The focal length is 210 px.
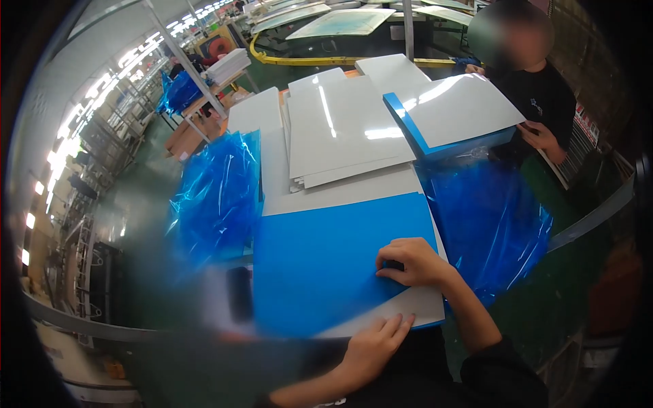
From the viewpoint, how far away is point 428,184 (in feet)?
1.376

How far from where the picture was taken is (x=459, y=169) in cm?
43.1

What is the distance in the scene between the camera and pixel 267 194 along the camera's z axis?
48.2 centimetres

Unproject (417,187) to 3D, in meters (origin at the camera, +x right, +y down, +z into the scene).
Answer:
(0.183, -0.042, 0.412)

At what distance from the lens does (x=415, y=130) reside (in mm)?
470

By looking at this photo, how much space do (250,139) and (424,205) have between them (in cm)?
48.9

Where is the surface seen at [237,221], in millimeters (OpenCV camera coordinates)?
(-201, 30, 417)

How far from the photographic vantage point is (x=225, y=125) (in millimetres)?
881

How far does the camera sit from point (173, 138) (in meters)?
2.338

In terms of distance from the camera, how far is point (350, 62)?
99.6 cm

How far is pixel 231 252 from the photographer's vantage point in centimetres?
39.4

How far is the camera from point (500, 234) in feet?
1.124

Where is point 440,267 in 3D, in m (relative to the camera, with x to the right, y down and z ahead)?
(0.178, 0.097, 0.296)
